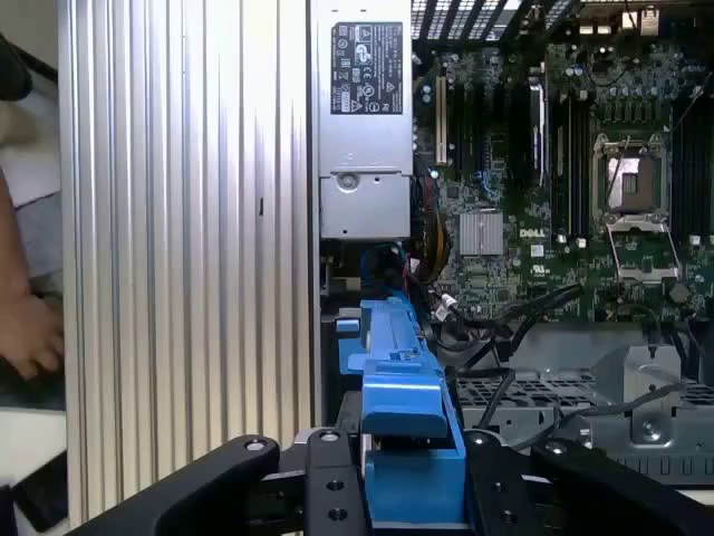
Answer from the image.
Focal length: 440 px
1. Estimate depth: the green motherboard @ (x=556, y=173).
43.8cm.
